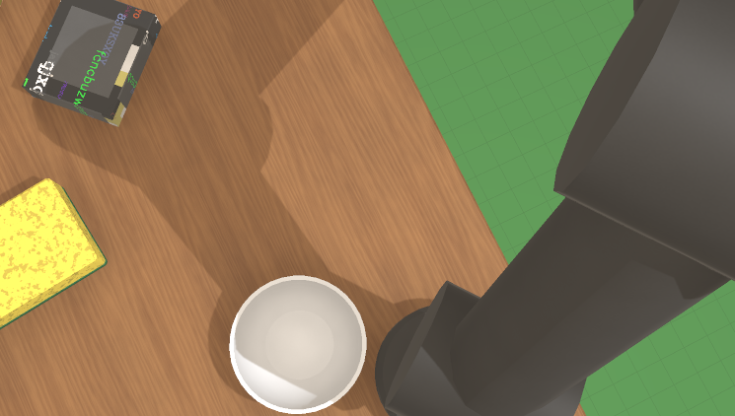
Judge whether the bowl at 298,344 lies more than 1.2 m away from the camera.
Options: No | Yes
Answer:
No
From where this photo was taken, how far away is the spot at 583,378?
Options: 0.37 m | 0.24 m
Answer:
0.37 m
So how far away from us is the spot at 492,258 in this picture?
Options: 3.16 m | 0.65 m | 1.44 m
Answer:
0.65 m
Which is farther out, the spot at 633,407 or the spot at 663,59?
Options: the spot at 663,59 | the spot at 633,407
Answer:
the spot at 633,407
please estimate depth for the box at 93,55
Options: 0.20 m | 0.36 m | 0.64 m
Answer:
0.64 m
